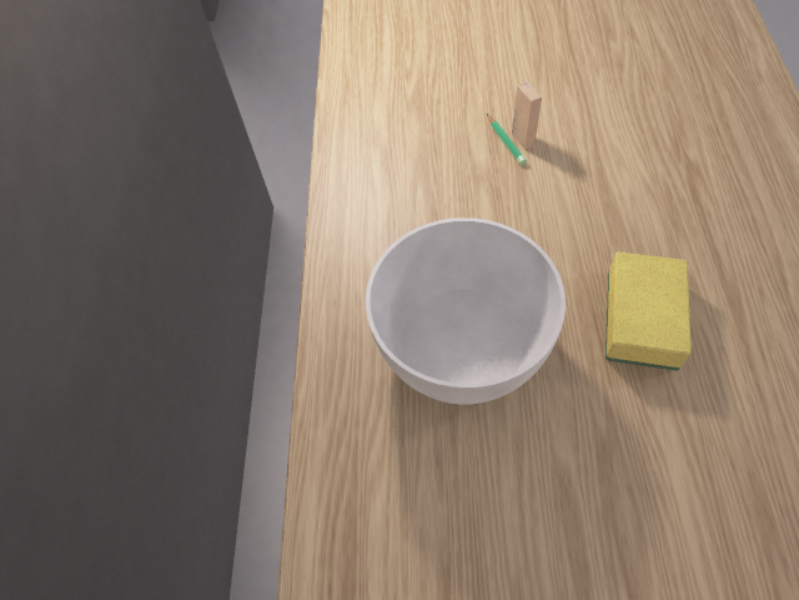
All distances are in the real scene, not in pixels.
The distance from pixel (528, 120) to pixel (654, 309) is 0.28 m.
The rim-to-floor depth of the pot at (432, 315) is 0.09 m.
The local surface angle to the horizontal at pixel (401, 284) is 72°.
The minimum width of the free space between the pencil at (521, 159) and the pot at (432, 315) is 0.18 m.
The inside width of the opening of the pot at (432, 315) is 0.18 m.
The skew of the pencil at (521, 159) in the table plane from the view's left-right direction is 66°.
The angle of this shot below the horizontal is 58°.
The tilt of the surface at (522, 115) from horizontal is 89°.
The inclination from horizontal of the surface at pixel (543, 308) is 75°.
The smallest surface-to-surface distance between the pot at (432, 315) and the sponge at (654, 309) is 0.06 m.
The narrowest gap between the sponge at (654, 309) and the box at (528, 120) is 0.20 m.
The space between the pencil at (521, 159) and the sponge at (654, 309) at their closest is 0.18 m.
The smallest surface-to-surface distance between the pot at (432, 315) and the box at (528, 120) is 0.20 m.
